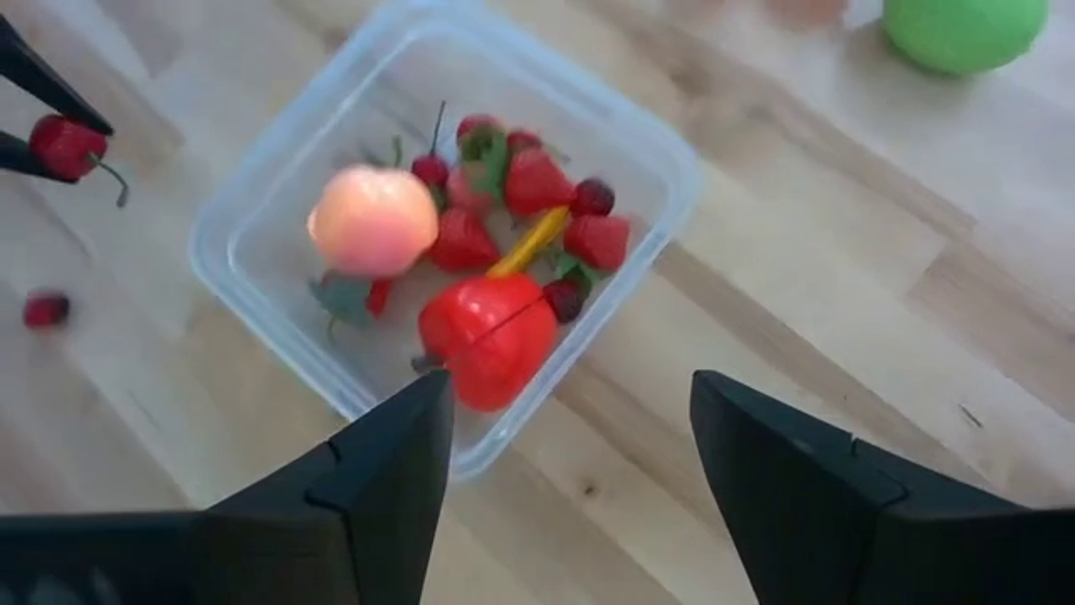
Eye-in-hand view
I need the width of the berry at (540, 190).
3 cm
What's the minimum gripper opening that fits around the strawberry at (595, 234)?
3 cm
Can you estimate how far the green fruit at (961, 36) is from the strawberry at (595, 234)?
20 cm
